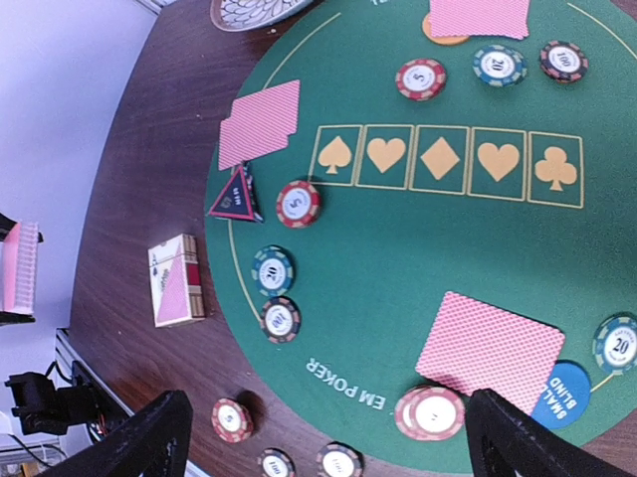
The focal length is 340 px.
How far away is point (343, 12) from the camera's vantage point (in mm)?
311

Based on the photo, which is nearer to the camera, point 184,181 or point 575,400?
point 575,400

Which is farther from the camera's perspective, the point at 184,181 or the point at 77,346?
the point at 77,346

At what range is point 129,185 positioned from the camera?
444 millimetres

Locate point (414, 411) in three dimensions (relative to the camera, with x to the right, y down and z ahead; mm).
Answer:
(63, 122, 206)

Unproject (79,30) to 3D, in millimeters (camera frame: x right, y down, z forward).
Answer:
(-457, -385, 434)

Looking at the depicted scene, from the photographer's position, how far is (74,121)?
0.481 meters

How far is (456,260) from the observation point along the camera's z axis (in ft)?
0.746

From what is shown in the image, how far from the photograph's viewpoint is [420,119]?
255 mm

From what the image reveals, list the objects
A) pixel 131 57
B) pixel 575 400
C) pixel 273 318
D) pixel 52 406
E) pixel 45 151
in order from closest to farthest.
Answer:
pixel 575 400 < pixel 273 318 < pixel 52 406 < pixel 45 151 < pixel 131 57

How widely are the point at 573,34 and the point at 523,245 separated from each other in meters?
0.197

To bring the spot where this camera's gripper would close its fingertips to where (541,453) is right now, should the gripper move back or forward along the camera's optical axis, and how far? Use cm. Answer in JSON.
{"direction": "back", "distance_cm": 3.7}

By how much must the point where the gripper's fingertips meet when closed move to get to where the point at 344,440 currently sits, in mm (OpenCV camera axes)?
(16, 112, 148)

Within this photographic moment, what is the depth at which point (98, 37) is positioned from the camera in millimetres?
470

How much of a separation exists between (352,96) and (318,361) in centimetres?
23.1

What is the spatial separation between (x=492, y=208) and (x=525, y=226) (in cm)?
2.7

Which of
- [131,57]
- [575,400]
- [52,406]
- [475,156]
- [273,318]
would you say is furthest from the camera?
[131,57]

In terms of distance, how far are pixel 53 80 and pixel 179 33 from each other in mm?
251

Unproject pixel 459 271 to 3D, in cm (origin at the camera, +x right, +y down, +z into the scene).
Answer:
(9.6, 2.5, 22.5)

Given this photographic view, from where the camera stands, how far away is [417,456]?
21.2 cm

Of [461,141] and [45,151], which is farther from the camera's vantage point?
[45,151]

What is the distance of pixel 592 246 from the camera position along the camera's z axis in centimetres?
18.2

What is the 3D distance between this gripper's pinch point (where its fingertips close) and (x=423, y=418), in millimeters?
148

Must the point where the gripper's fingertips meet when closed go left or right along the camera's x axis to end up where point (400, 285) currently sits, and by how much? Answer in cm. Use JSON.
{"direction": "right", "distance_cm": 5.5}

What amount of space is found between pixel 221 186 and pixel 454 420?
30.4cm

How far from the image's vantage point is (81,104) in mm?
482

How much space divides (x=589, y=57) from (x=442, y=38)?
0.133 meters
